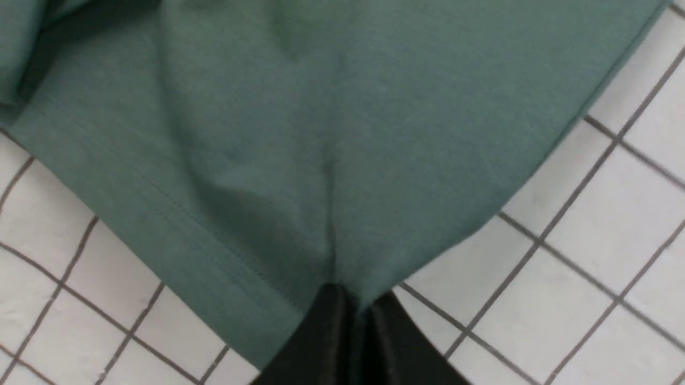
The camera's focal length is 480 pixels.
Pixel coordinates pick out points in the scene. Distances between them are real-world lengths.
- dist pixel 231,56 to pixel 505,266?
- roughly 5.5in
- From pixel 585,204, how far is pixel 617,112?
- roughly 1.5in
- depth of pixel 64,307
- roughly 9.0in
